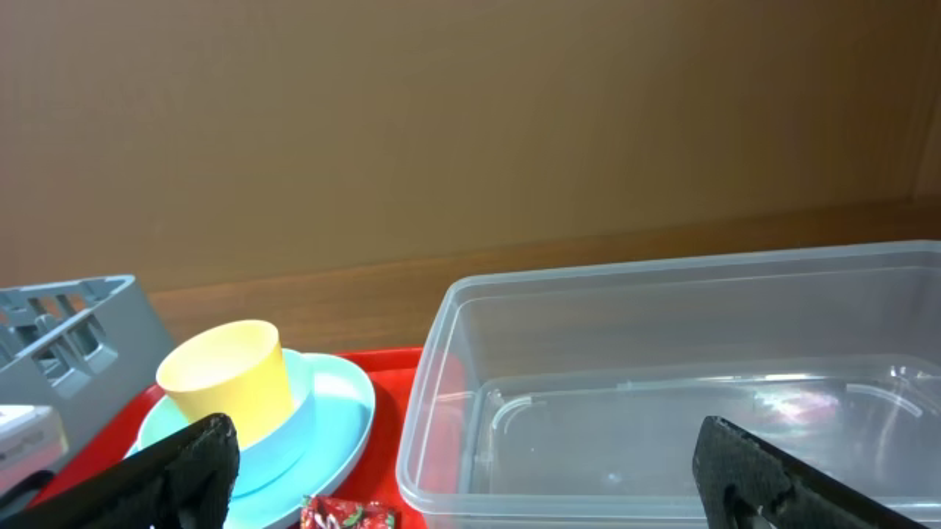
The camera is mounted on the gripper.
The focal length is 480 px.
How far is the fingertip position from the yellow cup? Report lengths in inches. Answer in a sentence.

The fingertips are 11 in from the yellow cup.

